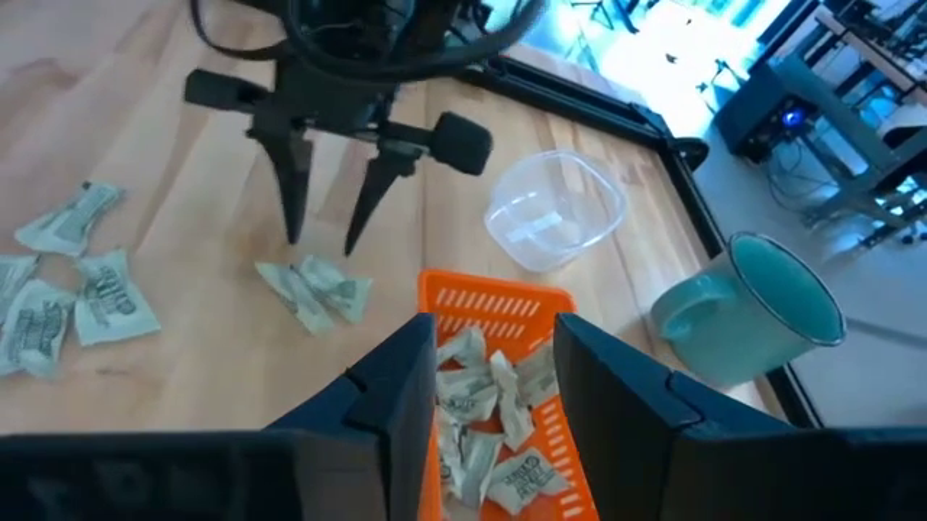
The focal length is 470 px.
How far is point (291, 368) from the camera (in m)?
0.278
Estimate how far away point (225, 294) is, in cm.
29.1
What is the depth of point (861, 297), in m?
2.555
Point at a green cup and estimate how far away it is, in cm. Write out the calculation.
Pixel: (751, 313)
Opposite edges: (707, 268), (785, 361)
Apparent size = √((785 - 707)² + (361 - 268)²) = 121 px
True size ≈ 9.3 cm
Distance = focal length × true size / apparent size = 470 × 9.3 / 121 = 36.1 cm
